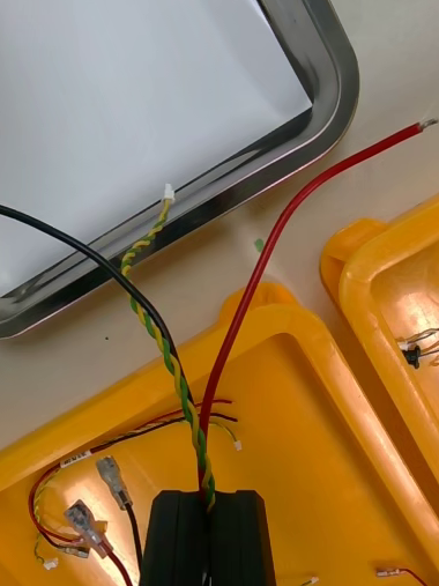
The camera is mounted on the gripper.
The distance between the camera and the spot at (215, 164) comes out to twenty-five centimetres.
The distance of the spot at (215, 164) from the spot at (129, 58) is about seven centimetres.
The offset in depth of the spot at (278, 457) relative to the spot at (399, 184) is four centimetres.
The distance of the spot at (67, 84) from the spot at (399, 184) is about nineteen centimetres.
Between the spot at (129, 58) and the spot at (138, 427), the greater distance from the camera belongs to the spot at (138, 427).
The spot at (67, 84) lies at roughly twenty-four centimetres from the camera.
